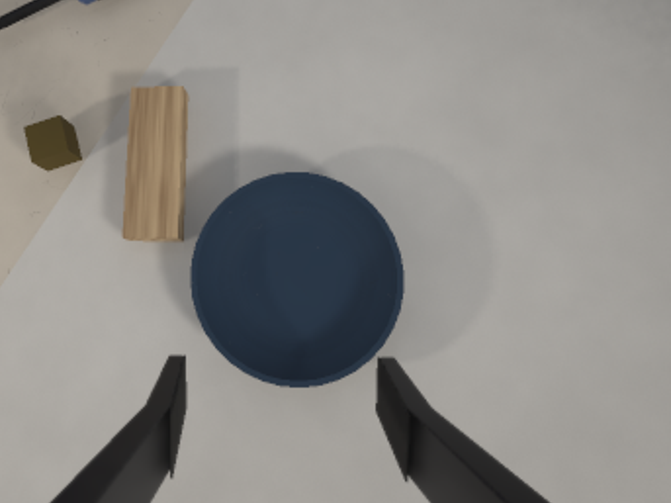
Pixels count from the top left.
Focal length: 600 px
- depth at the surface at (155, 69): 31.7 centimetres.
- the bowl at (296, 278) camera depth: 30.7 centimetres.
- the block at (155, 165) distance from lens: 29.7 centimetres.
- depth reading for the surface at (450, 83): 32.5 centimetres.
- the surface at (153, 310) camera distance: 30.6 centimetres.
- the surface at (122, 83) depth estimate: 31.6 centimetres.
